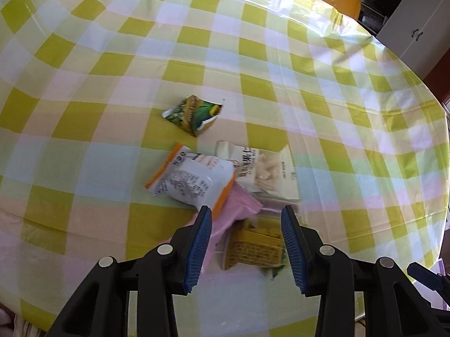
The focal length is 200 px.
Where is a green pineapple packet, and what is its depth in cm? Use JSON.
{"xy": [193, 115], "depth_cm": 18.8}
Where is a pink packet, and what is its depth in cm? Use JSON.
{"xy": [241, 206], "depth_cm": 15.7}
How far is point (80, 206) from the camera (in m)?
0.126
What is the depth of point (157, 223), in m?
0.148
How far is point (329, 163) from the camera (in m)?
0.262
